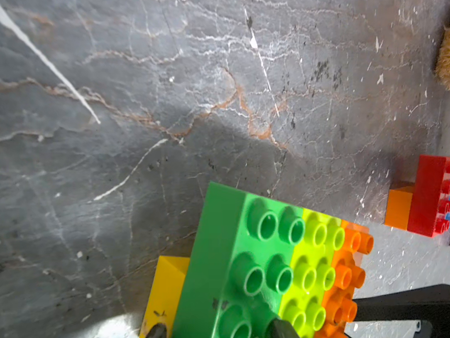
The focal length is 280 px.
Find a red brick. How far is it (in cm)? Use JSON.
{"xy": [427, 197], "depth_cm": 23.3}
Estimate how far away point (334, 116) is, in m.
0.179
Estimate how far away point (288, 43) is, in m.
0.141
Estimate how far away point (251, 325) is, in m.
0.087
